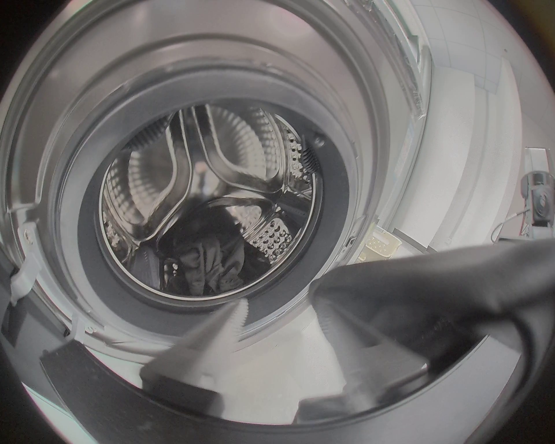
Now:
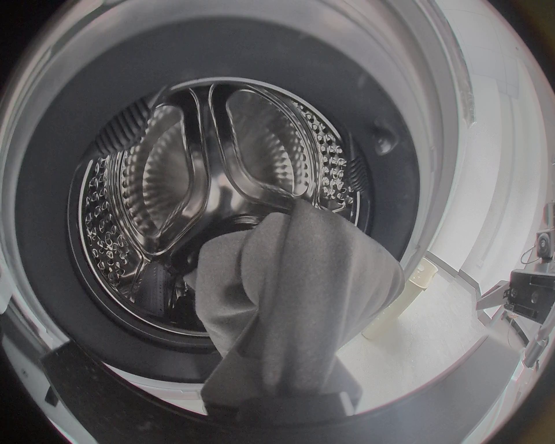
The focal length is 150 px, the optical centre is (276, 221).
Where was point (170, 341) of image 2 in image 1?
[175, 308]
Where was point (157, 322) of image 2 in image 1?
[161, 293]
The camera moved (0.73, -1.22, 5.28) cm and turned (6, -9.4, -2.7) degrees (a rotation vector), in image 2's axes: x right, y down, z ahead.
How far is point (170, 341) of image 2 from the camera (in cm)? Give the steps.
Match in image 1: (175, 308)
Lens distortion: too large to triangulate
Depth: about 13.3 cm
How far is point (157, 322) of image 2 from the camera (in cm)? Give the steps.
Match in image 1: (161, 293)
Lens distortion: too large to triangulate
Depth: about 13.8 cm
